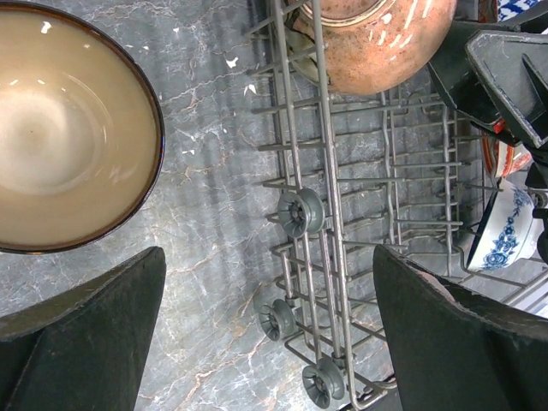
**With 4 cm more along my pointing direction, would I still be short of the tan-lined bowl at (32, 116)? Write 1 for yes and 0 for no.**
1

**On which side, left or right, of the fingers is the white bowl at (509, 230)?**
right

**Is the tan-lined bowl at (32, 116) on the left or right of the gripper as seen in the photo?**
left

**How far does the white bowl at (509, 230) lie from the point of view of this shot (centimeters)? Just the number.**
40.3

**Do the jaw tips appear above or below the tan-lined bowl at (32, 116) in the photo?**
below

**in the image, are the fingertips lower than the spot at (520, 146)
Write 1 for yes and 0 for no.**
1

